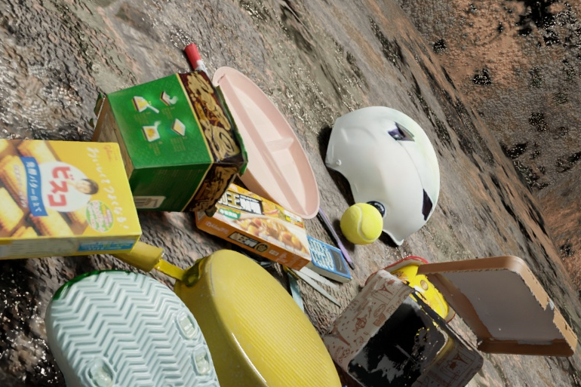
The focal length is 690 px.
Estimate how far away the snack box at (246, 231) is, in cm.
80.2
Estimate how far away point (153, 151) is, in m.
0.725
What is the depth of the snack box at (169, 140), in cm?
65.6
